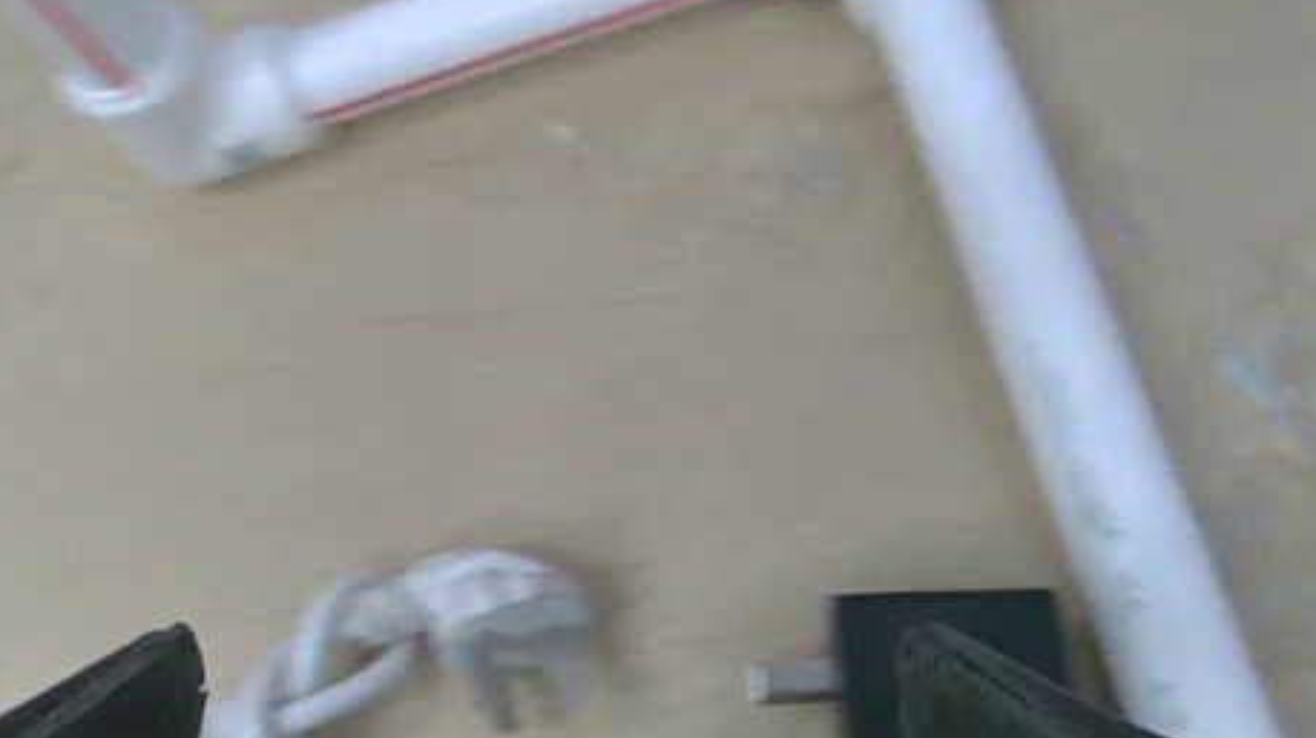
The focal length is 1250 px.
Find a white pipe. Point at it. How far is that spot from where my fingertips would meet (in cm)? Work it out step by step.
Where the fingertips would meet: pixel (550, 665), depth ≈ 14.8 cm
White pipe: pixel (1173, 647), depth ≈ 23.4 cm
Ahead = object depth - fingertip depth = 23.4 - 14.8 = 8.6 cm
Right of the fingertips ≈ 11.6 cm
Down from the fingertips ≈ 1.2 cm
Total distance = √(ahead² + right² + down²) = √(8.6² + 11.6² + 1.2²) = 14.5 cm
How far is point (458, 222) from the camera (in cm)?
31.9
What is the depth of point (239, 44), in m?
0.304
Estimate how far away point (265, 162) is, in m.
0.326
